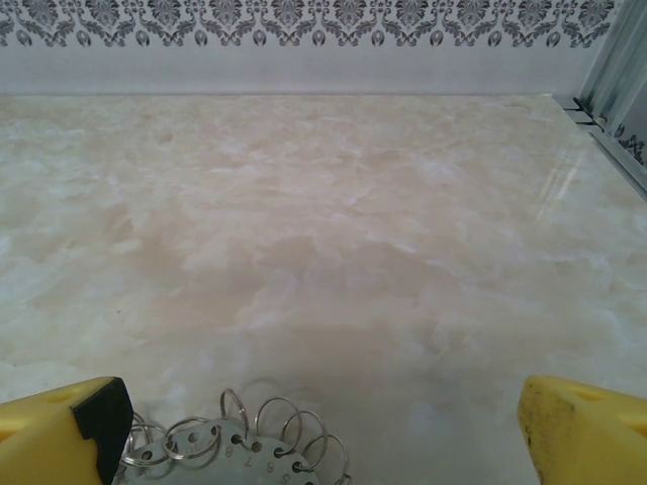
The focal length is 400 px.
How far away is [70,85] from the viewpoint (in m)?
0.42

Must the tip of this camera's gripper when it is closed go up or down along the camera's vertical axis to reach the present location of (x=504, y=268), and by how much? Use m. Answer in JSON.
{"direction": "up", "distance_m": 0.022}

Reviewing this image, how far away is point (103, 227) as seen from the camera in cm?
26.3

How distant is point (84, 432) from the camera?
3.07 inches

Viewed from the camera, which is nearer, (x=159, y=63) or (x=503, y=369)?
(x=503, y=369)

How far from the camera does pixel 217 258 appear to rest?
0.803ft

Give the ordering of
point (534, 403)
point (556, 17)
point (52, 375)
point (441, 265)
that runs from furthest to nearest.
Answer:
point (556, 17), point (441, 265), point (52, 375), point (534, 403)

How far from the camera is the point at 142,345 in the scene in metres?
0.20

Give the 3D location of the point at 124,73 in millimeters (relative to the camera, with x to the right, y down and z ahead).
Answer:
(-212, -185, 419)

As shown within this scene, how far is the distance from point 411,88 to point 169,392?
1.260 ft

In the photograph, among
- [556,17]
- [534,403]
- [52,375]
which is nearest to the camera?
[534,403]

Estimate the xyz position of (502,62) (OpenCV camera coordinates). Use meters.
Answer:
(0.190, -0.196, 0.418)

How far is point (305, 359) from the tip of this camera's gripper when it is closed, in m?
0.11

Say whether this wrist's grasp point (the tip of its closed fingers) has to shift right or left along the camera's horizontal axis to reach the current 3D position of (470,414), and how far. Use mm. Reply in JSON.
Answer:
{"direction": "right", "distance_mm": 65}

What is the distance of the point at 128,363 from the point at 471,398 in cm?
16.6

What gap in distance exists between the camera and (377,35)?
0.40 metres

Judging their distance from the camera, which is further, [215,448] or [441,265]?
[441,265]

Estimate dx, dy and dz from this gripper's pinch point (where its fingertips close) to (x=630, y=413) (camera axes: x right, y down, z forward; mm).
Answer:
(54, -5, -23)

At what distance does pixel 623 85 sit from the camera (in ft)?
1.33

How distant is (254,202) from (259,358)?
12.2 centimetres

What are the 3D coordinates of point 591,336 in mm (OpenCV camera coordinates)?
(140, 47, 206)

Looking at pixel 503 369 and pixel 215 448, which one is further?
pixel 503 369

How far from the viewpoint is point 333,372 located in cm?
19.2

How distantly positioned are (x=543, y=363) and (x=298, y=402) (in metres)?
0.12

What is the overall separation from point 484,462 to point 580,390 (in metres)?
0.10

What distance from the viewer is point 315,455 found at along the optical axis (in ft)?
0.54

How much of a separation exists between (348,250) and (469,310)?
79 mm
